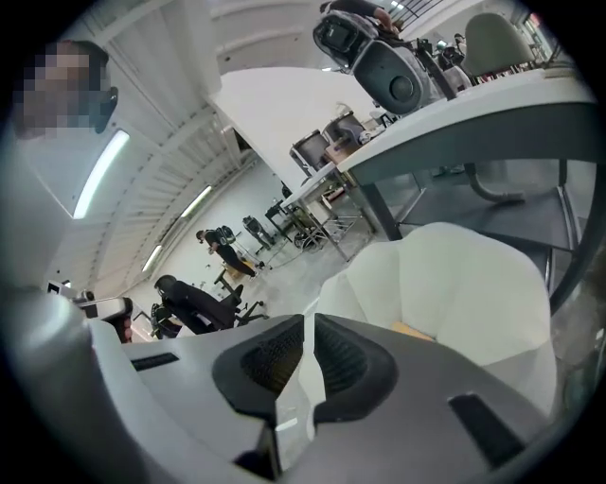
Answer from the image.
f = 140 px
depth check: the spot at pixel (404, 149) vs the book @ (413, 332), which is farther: The book @ (413, 332).
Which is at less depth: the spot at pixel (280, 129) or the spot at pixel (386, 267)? The spot at pixel (386, 267).
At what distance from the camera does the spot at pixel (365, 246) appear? About 135.5cm.
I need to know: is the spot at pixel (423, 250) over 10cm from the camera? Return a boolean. True
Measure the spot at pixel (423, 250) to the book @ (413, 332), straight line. About 27.7cm.
